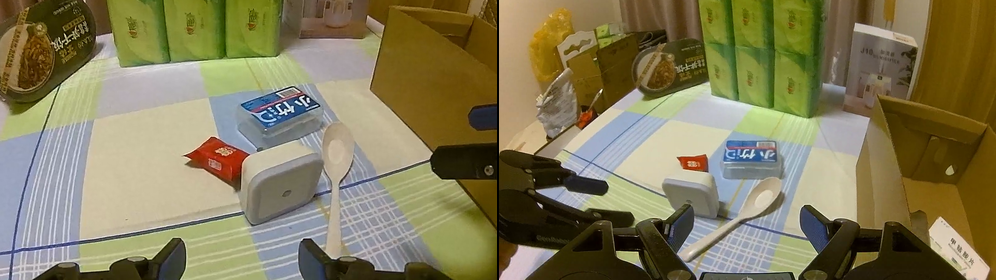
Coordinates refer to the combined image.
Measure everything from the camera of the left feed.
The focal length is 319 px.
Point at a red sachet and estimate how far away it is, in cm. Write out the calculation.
Position in the image: (217, 157)
Endpoints: (210, 172), (226, 143)
Size in the image = sqrt((226 - 210)^2 + (172 - 143)^2) = 33 px
Real size: about 3.2 cm
Depth = focal length * real size / size in the image = 319 * 3.2 / 33 = 30.9 cm
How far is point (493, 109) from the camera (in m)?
0.172
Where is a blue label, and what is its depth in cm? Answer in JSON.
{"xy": [281, 120], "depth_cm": 30.7}
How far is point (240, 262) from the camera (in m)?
0.236
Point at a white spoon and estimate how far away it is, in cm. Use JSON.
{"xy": [336, 177], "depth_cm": 29.5}
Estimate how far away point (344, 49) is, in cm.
50.1
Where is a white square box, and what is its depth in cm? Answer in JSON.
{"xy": [281, 182], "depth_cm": 23.2}
